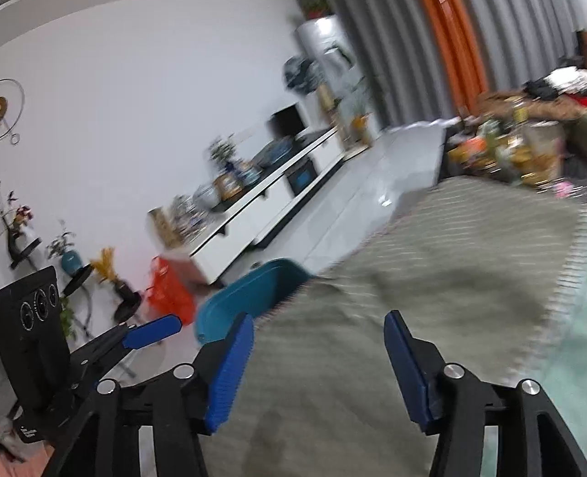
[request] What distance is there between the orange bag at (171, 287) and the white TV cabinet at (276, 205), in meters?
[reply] 0.97 m or so.
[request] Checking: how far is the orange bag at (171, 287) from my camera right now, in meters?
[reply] Roughly 1.61 m.
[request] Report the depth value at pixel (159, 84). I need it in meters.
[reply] Maybe 1.67 m.
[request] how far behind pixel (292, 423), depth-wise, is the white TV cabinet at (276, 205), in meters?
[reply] 1.93 m more distance.
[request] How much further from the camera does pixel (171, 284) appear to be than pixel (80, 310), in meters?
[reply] Depth difference is 0.40 m.
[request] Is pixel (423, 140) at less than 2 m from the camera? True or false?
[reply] false
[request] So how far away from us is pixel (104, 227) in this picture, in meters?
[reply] Looks like 1.43 m.
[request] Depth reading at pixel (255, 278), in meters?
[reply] It's about 0.50 m away.
